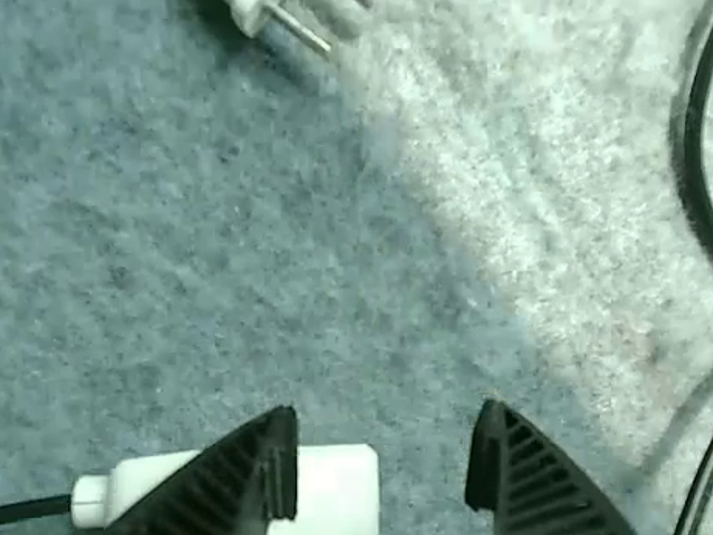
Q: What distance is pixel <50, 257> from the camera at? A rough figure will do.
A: 0.14 metres
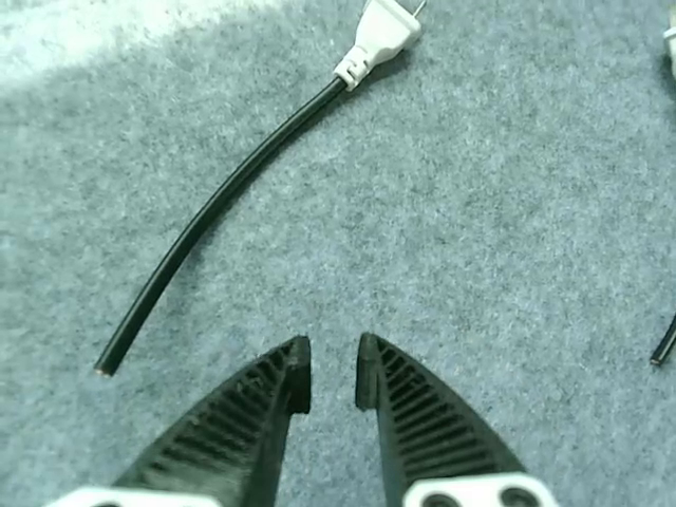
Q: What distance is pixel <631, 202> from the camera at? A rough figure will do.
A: 0.23 metres
